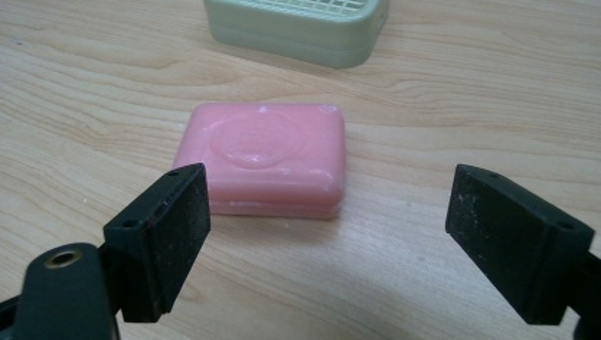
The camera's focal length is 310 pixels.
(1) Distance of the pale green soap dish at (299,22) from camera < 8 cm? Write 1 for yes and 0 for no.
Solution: 0
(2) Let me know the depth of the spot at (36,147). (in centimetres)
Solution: About 18.4 cm.
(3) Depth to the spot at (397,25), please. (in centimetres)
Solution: About 23.1 cm.
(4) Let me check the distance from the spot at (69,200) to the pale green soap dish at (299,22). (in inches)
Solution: About 6.4 in.
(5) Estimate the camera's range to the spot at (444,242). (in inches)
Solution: About 5.5 in.
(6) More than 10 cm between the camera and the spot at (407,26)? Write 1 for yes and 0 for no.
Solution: 1
